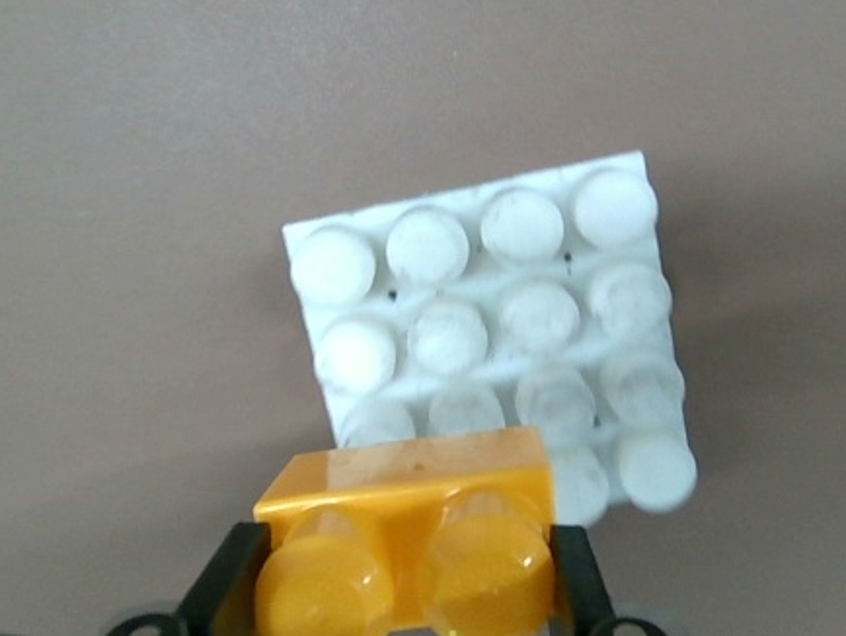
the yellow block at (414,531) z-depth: 157 mm
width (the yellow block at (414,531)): 55 mm
